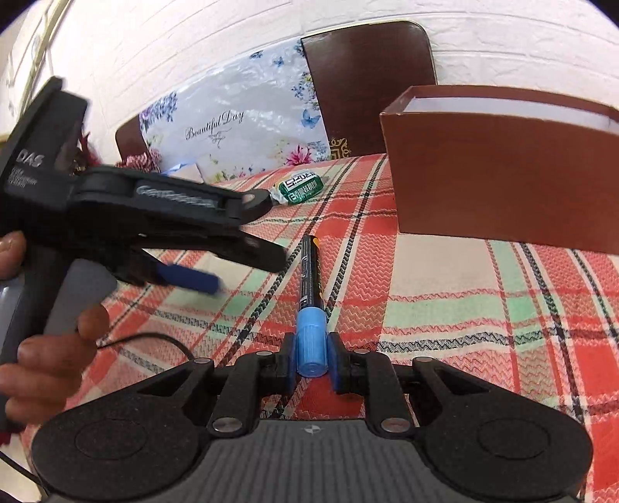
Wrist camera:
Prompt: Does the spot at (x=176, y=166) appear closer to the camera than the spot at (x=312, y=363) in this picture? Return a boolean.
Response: false

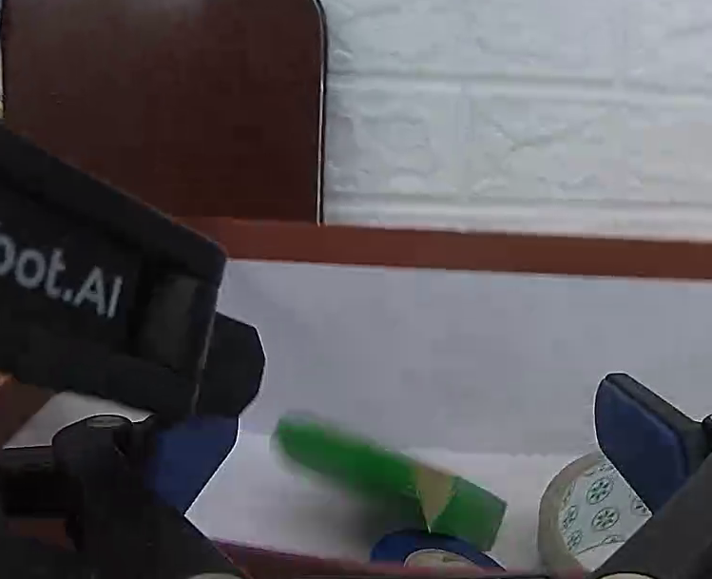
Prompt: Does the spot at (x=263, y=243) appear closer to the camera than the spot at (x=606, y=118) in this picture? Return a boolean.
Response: true

